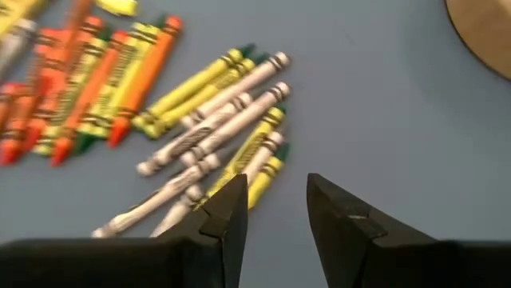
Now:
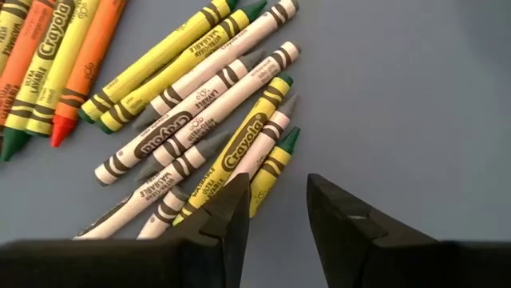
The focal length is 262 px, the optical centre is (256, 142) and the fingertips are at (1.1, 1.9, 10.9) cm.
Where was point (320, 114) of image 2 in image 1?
[306, 135]
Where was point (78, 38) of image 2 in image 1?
[135, 73]
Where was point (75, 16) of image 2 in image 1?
[134, 58]
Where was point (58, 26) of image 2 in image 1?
[122, 65]
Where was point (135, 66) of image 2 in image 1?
[172, 93]
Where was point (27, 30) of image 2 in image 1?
[101, 67]
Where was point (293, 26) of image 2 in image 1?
[287, 71]
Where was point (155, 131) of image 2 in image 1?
[183, 140]
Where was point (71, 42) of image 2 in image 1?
[130, 76]
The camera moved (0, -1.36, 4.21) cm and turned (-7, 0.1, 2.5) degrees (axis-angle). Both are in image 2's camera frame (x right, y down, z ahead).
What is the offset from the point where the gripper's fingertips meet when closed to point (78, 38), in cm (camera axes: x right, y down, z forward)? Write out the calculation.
Match in image 1: (135, 73)
Lens distortion: small
With the camera's turn undone = (135, 73) rotated by (7, -0.1, -2.5) degrees = (126, 43)
Disparity in x = 126 - 78 = 48 px
Pixels from centre = 126 - 256 = -130 px
Depth = (focal length * move right - pixels from centre * move ahead) / disparity = (262 * 0 - (-130) * 4.21) / 48 = (0 - (-547.3)) / 48 = 547.3 / 48 = 11.4 cm
Right of the camera = (x - centre x) * depth / focal length = (78 - 256) * 11.4 / 262 = -7.7 cm
Down from the camera = (y - centre y) * depth / focal length = (38 - 142) * 11.4 / 262 = -4.5 cm
From the fingertips = (right, down, depth) - fingertips = (-7.7, -4.5, 11.4) - (1.1, 1.9, 10.9) = (-8.8, -6.4, 0.5) cm
Is that point where the fingertips would close? no
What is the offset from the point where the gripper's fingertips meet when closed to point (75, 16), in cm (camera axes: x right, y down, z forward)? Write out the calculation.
Match in image 1: (134, 58)
Lens distortion: small
With the camera's turn undone = (134, 58) rotated by (7, -0.1, -2.5) degrees = (123, 27)
Disparity in x = 123 - 75 = 48 px
Pixels from centre = 123 - 256 = -133 px
Depth = (focal length * move right - pixels from centre * move ahead) / disparity = (262 * 0 - (-133) * 4.21) / 48 = (0 - (-559.93)) / 48 = 559.93 / 48 = 11.7 cm
Right of the camera = (x - centre x) * depth / focal length = (75 - 256) * 11.7 / 262 = -8.1 cm
Down from the camera = (y - centre y) * depth / focal length = (16 - 142) * 11.7 / 262 = -5.6 cm
From the fingertips = (right, down, depth) - fingertips = (-8.1, -5.6, 11.7) - (1.1, 1.9, 10.9) = (-9.2, -7.5, 0.8) cm
Is that point where the fingertips would close? no
